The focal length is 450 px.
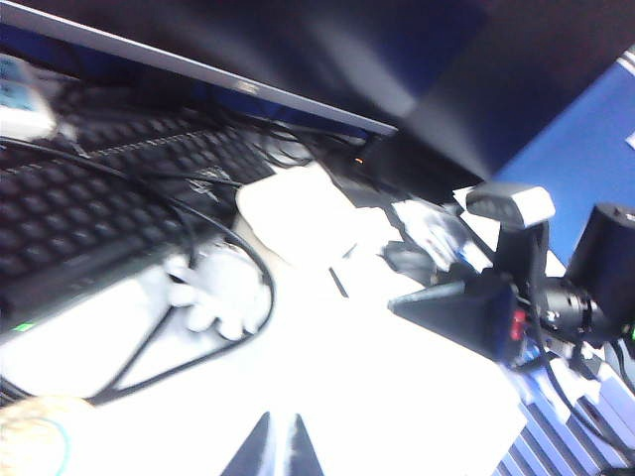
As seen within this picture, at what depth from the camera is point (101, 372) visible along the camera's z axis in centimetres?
32.5

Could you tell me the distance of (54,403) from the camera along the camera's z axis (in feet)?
0.81

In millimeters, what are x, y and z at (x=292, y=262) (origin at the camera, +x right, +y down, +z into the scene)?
(-32, 22, 428)

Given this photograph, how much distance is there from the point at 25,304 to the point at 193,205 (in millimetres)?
182

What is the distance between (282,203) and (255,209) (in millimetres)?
57

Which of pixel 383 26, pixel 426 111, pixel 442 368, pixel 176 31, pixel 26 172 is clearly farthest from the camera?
pixel 426 111

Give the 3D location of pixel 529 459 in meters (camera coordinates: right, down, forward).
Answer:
(0.282, 0.306, 0.627)

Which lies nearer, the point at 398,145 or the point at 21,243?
the point at 21,243

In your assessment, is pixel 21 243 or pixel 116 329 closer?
pixel 21 243

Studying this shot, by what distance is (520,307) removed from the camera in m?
0.33

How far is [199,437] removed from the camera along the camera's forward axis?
0.34m

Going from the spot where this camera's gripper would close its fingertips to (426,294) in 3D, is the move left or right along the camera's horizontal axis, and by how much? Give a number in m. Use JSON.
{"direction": "right", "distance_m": 0.085}

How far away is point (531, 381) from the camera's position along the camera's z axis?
746 millimetres

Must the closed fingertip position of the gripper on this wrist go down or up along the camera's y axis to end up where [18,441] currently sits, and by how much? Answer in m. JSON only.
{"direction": "down", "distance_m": 0.059}

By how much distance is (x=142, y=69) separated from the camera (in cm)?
51.7

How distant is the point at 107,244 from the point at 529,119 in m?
0.76

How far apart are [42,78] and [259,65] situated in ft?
0.75

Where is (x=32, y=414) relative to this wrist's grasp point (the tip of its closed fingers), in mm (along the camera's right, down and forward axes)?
(-143, 53, 139)

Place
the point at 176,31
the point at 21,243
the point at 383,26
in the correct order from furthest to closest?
the point at 383,26 > the point at 176,31 > the point at 21,243

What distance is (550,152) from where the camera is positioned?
2.937 feet

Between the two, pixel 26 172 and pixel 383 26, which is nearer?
pixel 26 172

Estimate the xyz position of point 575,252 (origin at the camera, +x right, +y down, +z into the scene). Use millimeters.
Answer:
(206, 11, 373)

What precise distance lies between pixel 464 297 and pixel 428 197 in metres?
0.62

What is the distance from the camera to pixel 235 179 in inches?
20.40

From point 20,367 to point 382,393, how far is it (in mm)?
349

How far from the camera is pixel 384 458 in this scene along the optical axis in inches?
17.56

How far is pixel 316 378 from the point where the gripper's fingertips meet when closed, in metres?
0.38
